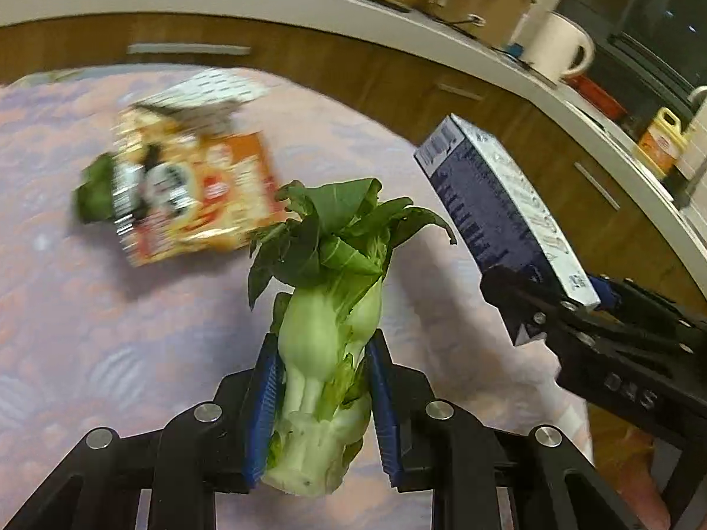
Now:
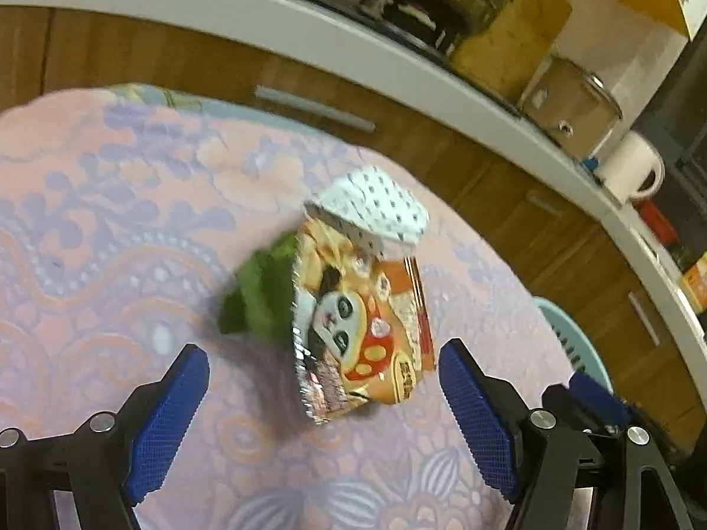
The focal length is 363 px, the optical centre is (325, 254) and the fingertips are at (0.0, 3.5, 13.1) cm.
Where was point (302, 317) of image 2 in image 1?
[129, 188]
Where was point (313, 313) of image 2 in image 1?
[141, 184]
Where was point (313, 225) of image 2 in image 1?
[129, 116]
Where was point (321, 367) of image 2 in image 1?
[144, 221]
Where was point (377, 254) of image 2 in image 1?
[204, 128]
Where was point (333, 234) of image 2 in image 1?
[151, 118]
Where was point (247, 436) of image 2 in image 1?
[106, 299]
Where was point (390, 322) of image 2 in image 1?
[230, 183]
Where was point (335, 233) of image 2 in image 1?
[154, 117]
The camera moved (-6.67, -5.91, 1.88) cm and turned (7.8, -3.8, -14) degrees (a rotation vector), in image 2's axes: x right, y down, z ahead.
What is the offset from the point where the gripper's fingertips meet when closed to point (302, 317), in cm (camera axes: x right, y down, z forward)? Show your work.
Same point in image 1: (129, 188)
Lens distortion: too large to triangulate
Estimated depth ≈ 14.1 cm
Right of the camera = (x - centre x) × depth / focal length = (302 - 325) × 14.1 / 363 = -0.9 cm
Down from the camera = (y - centre y) × depth / focal length = (317 - 254) × 14.1 / 363 = 2.4 cm
Offset = (right, down, depth) - fingertips = (-0.9, 2.4, 14.1) - (0.0, 3.5, 13.1) = (-0.9, -1.1, 1.0) cm
Is that point where the fingertips would close? maybe
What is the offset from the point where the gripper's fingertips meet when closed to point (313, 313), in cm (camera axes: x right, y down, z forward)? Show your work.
Same point in image 1: (141, 184)
Lens distortion: too large to triangulate
Estimated depth ≈ 14.5 cm
Right of the camera = (x - centre x) × depth / focal length = (313 - 325) × 14.5 / 363 = -0.5 cm
Down from the camera = (y - centre y) × depth / focal length = (313 - 254) × 14.5 / 363 = 2.4 cm
Offset = (right, down, depth) - fingertips = (-0.5, 2.4, 14.5) - (0.0, 3.5, 13.1) = (-0.5, -1.1, 1.4) cm
Is that point where the fingertips would close? no
